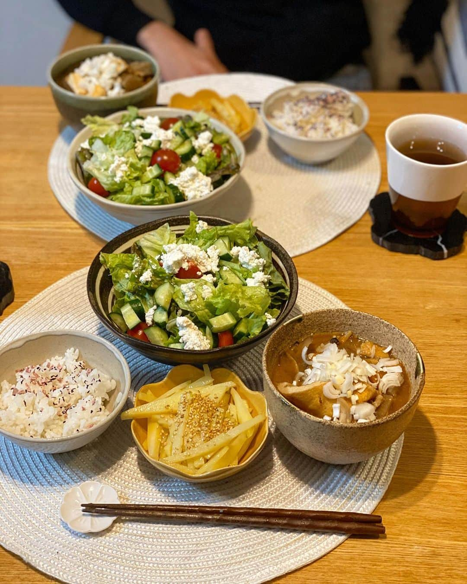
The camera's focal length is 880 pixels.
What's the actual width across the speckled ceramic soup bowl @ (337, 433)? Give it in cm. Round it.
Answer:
12 centimetres
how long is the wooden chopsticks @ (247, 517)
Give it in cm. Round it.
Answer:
23 centimetres
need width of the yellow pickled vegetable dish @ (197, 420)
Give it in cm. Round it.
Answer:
11 centimetres
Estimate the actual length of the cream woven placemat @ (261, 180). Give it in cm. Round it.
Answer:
38 centimetres
